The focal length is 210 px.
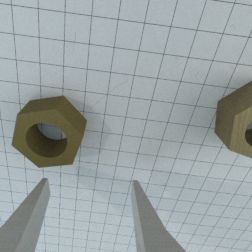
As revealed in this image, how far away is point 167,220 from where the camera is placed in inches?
7.38

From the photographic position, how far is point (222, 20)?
0.364 feet

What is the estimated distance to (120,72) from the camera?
0.120m

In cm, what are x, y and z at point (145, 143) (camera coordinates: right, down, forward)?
(1.3, 1.2, 14.6)

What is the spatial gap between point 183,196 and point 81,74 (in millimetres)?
125

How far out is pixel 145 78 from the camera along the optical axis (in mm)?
123

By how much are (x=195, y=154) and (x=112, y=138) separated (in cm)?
5.9

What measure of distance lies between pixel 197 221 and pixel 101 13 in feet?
0.590

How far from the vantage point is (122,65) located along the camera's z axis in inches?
4.64

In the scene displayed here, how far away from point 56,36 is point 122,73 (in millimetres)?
42

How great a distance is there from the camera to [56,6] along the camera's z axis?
0.331 ft

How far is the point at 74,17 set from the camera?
0.342ft

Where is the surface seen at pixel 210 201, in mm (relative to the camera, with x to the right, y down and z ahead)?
(67, 62, 177)

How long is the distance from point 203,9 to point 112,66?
52 mm

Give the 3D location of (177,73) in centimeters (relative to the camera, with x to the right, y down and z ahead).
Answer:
(2.9, -3.0, 12.3)

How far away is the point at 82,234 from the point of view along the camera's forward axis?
7.62 inches

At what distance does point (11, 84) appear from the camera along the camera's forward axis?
0.119 meters
